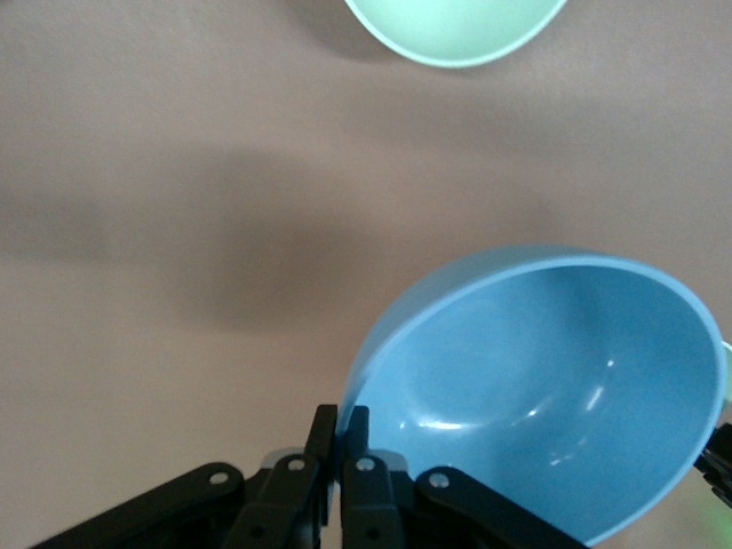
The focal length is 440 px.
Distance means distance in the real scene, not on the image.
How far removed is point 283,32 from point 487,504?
266 millimetres

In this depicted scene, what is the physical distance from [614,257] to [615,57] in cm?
23.7

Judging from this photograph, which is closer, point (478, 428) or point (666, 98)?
point (478, 428)

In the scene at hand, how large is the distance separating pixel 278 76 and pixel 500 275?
215mm

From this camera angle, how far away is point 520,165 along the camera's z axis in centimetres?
31.7

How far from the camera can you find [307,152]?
0.965 feet

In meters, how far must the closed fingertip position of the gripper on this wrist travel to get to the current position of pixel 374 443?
0.02

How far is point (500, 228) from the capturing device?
1.109ft

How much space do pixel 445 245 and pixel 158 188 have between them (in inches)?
8.11

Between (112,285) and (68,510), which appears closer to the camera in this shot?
(112,285)

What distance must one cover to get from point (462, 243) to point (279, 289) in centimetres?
14.4

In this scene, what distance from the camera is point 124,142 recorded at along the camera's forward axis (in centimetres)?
27.7

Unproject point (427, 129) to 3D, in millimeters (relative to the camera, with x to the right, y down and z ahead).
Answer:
(39, -101, 297)

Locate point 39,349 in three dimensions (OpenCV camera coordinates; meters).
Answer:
(-0.252, 0.054, 0.336)

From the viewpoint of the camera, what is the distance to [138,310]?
33.1 cm

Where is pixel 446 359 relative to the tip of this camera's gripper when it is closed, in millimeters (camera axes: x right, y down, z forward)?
(43, -28, 26)

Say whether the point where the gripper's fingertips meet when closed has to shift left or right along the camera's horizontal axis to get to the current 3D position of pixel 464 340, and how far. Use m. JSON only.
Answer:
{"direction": "right", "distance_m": 0.050}

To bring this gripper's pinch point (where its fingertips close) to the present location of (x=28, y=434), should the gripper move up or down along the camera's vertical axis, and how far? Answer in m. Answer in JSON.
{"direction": "down", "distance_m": 0.068}

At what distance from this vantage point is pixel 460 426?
0.654 feet

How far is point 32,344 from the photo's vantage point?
1.092 ft

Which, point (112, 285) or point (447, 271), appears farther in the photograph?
point (112, 285)

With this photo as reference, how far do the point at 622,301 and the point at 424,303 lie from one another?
0.275 ft

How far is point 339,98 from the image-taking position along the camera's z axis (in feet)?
0.92

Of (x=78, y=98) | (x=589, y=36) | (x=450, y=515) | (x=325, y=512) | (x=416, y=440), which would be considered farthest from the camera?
(x=589, y=36)

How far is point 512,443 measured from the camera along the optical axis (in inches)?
7.68

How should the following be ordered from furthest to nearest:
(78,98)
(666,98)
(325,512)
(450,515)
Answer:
1. (666,98)
2. (78,98)
3. (325,512)
4. (450,515)

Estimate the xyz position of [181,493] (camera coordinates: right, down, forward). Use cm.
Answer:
(-4.4, 5.0, 10.4)
